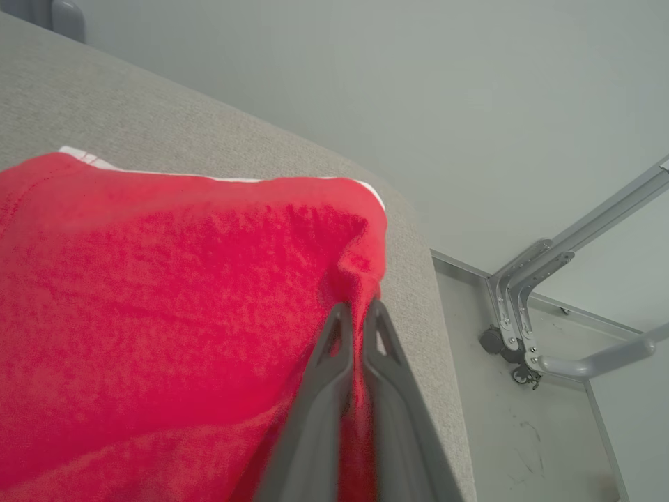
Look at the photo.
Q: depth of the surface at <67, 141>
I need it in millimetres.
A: 204 mm
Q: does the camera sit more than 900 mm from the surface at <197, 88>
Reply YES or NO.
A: NO
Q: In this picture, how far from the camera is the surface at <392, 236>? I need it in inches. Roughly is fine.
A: 11 in
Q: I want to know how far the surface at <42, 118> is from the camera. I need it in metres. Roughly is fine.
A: 0.21 m
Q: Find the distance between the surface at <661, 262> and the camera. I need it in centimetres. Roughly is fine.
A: 71 cm
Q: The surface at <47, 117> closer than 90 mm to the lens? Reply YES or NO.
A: NO
